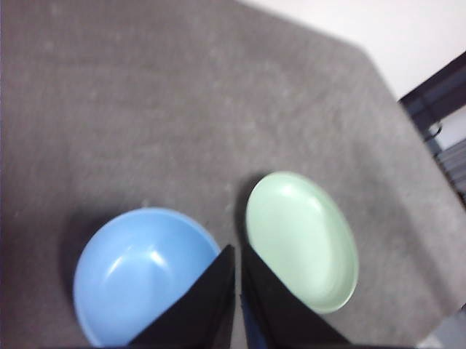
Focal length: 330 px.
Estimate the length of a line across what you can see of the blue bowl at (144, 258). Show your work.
Actual span ≈ 13.3 cm
Edge pixels: (78, 317), (191, 219)
Span in pixels = √((191 − 78)² + (317 − 219)²) = 150 px
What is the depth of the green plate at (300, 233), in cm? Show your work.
Actual span ≈ 20.0 cm
Edge pixels: (258, 183), (352, 293)
Span in pixels = √((352 − 258)² + (293 − 183)²) = 145 px
Distance = focal length × actual span ÷ span in pixels = 330 × 20.0 ÷ 145 = 45.5 cm
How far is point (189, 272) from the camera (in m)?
0.345
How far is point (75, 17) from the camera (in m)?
0.453
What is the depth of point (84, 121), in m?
0.384
